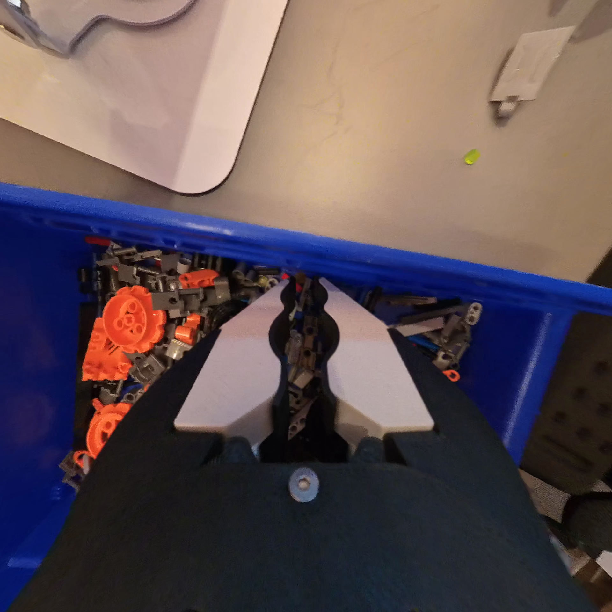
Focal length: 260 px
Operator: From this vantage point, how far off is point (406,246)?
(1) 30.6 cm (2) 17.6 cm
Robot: 2
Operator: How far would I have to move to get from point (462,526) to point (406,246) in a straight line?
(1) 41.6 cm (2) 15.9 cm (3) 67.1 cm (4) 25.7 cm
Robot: 2
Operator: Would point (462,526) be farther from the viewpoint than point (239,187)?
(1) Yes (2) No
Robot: 2
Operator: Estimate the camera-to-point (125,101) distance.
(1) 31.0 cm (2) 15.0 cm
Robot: 2
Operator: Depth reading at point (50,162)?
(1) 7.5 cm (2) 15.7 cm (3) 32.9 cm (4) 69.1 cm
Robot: 2
